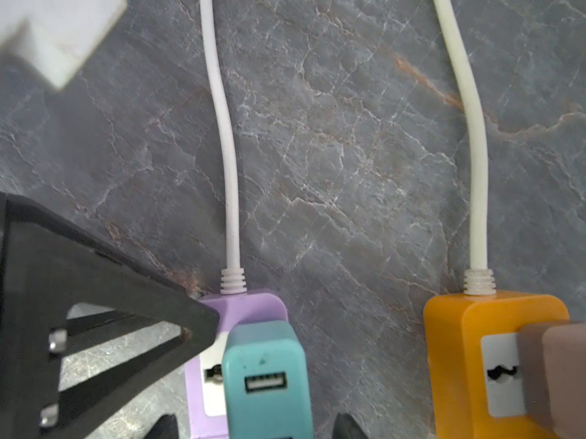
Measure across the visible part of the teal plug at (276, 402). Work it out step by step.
True size ≈ 2.5 cm
Edge pixels: (226, 408), (310, 399)
Size in pixels = √((310 - 226)² + (408 - 399)²) = 84 px
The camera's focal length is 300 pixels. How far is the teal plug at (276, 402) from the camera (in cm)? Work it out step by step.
Distance from the camera = focal length × true size / size in pixels = 300 × 2.5 / 84 = 8.9 cm
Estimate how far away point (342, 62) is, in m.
0.17
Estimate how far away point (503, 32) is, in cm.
17.3
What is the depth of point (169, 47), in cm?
17.4
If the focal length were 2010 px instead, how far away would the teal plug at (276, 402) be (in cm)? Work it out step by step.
Distance from the camera = focal length × true size / size in pixels = 2010 × 2.5 / 84 = 59.8 cm
